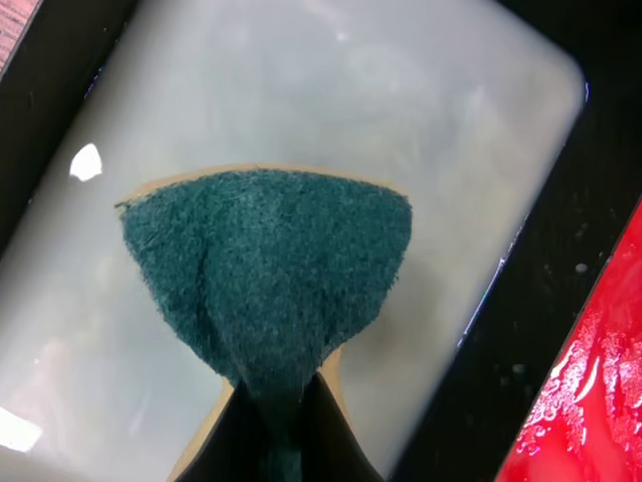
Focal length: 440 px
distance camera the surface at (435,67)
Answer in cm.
17.5 centimeters or so.
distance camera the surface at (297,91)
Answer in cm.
16.3 centimeters or so.
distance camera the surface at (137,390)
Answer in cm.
15.6 centimeters or so.
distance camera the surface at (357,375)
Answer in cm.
17.6 centimeters or so.
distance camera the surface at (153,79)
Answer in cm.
15.0 centimeters or so.
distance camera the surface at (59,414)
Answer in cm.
14.9 centimeters or so.
